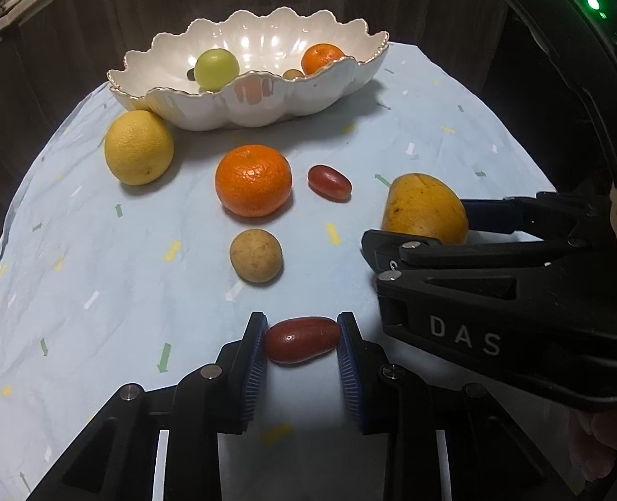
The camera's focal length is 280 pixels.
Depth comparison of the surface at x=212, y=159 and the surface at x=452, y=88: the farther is the surface at x=452, y=88.
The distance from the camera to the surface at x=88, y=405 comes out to 94 millimeters.
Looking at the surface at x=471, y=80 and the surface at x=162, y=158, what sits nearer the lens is the surface at x=162, y=158.
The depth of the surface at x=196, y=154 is 198 millimeters.
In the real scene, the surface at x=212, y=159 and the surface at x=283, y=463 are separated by 201 millimeters, point to point.
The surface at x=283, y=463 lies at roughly 93 millimeters from the camera.
